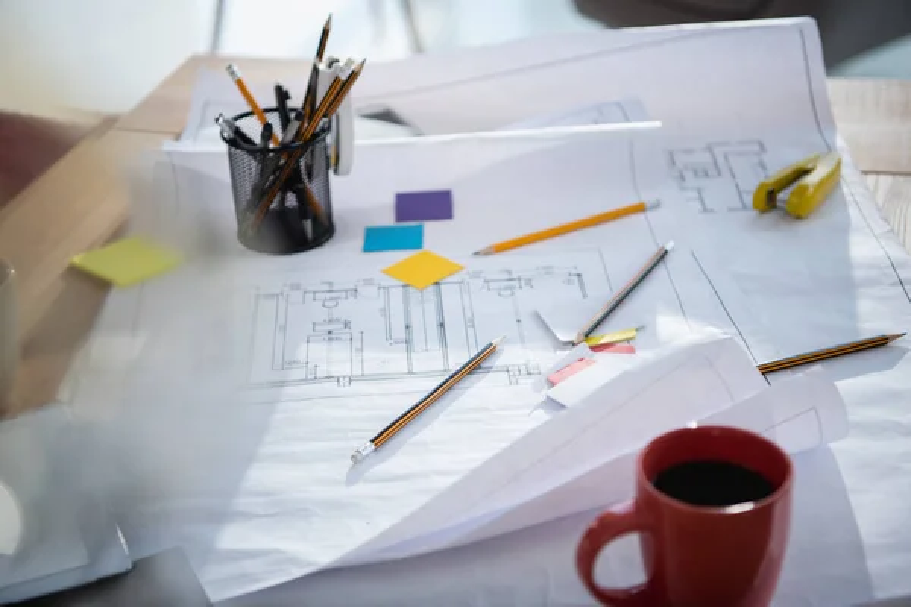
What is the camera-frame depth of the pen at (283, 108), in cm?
76.6
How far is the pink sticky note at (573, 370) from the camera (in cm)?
59.9
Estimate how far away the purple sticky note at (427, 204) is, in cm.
81.8
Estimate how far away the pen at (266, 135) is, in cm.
71.9
